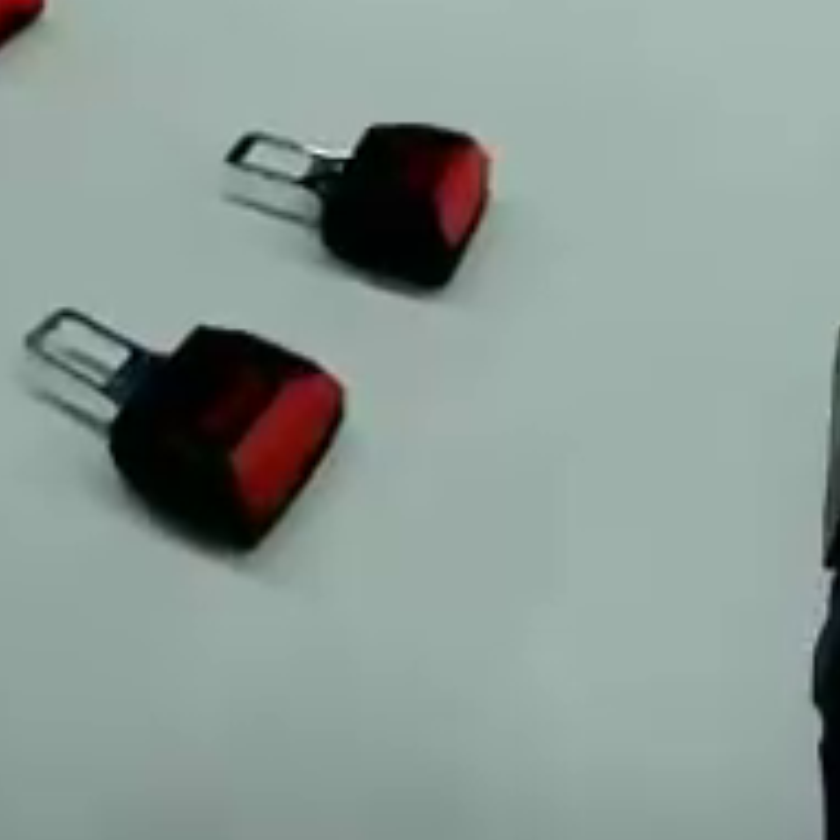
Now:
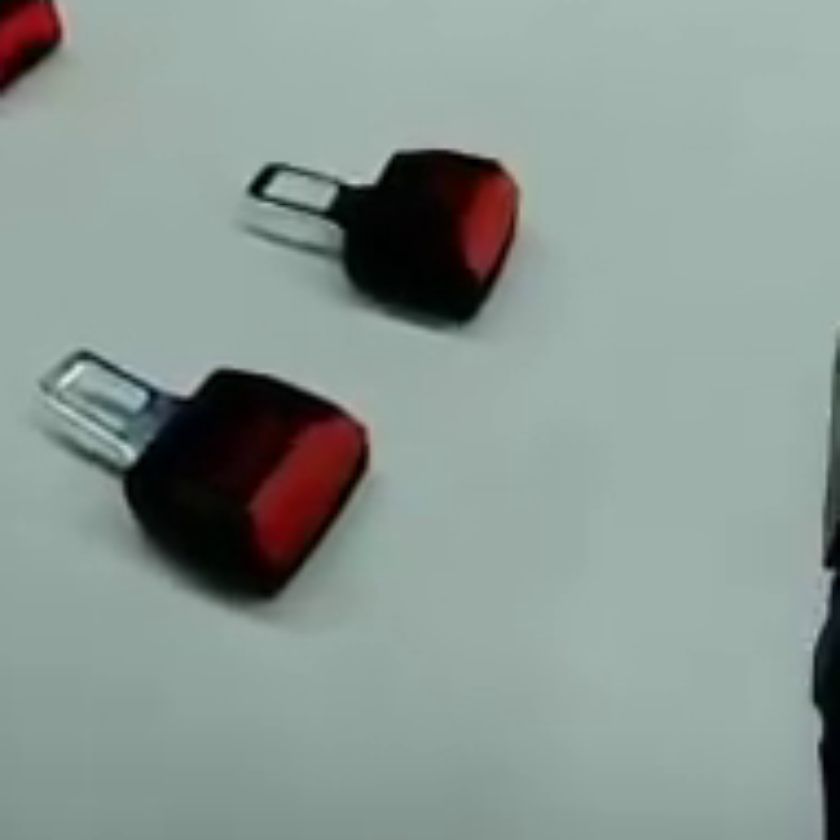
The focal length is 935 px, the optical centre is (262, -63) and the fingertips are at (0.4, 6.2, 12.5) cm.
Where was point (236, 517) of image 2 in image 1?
[219, 468]
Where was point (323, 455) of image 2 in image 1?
[301, 411]
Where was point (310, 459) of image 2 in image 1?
[288, 415]
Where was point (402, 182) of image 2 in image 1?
[376, 154]
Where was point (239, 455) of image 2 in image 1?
[220, 410]
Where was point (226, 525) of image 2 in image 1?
[210, 476]
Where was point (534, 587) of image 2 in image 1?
[509, 546]
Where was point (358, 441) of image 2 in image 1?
[335, 399]
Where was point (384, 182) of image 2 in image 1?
[359, 154]
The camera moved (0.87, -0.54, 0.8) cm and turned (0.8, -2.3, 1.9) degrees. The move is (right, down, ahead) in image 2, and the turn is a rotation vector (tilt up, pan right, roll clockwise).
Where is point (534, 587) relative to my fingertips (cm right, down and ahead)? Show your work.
Match in image 1: (509, 546)
Lens distortion: too large to triangulate
Depth: about 18.4 cm
Right of the camera: about 6.8 cm
Down from the camera: about 16.2 cm
Offset = (right, down, depth) - fingertips = (6.8, 16.2, 18.4) - (0.4, 6.2, 12.5) = (6.4, 10.0, 5.9) cm
Between the fingers? no
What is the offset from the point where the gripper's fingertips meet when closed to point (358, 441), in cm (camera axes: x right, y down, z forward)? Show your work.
Match in image 1: (335, 399)
Lens distortion: too large to triangulate
Depth: about 21.4 cm
Right of the camera: about 2.5 cm
Down from the camera: about 13.0 cm
Offset = (right, down, depth) - fingertips = (2.5, 13.0, 21.4) - (0.4, 6.2, 12.5) = (2.1, 6.8, 8.9) cm
Between the fingers? no
